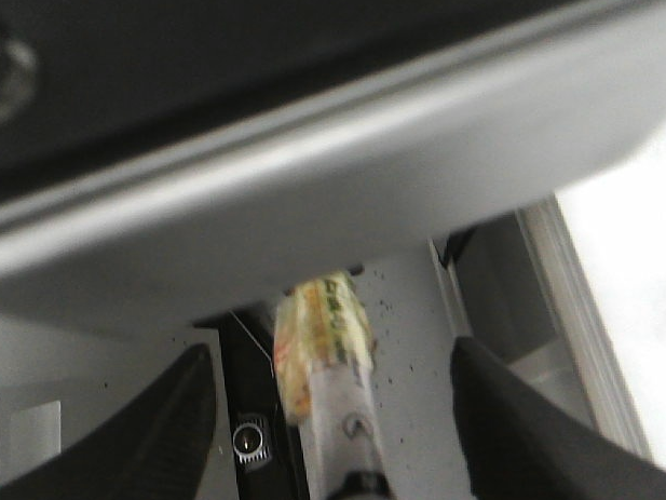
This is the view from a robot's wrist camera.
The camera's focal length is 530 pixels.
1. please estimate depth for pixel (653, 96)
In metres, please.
0.053 meters.
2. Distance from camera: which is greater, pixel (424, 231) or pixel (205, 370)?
Pixel (205, 370).
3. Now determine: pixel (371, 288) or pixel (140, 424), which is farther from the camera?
Pixel (371, 288).
